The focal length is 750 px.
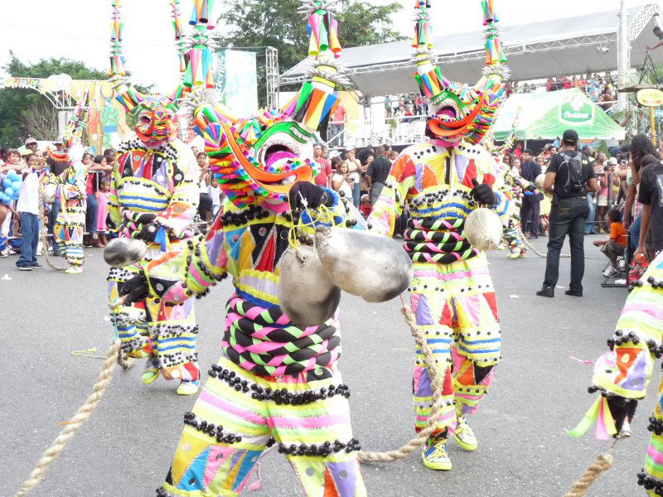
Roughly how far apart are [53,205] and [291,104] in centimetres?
1291

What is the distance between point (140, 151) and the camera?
18.3ft

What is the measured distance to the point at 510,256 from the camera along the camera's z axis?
13656mm

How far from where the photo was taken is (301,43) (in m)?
28.2

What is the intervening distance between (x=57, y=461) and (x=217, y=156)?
2620 millimetres

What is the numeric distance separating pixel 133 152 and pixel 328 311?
384 cm

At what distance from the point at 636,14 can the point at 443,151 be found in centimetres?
2229

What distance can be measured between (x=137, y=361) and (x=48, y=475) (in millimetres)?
2545

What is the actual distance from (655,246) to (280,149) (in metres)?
5.55

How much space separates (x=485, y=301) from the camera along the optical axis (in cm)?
416

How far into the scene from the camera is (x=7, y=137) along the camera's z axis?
47844mm

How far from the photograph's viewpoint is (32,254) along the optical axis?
1288 cm

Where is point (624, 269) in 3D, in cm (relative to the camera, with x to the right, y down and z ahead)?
(405, 29, 1034)

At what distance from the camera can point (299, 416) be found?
8.78 ft

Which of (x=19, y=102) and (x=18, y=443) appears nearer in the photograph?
(x=18, y=443)

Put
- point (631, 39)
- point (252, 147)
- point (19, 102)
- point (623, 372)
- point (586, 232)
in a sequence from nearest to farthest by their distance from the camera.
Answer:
point (623, 372) → point (252, 147) → point (586, 232) → point (631, 39) → point (19, 102)

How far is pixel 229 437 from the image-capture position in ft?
8.74

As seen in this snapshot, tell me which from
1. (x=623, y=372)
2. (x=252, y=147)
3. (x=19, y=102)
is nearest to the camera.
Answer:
(x=623, y=372)

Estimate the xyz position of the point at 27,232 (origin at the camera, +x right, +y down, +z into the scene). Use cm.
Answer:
(-515, -27, 1267)

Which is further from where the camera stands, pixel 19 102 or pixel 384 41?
pixel 19 102

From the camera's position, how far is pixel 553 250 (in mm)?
9406

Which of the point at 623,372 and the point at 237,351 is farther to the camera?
the point at 237,351

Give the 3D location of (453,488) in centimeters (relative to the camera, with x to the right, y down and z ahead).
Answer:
(64, 126, 392)
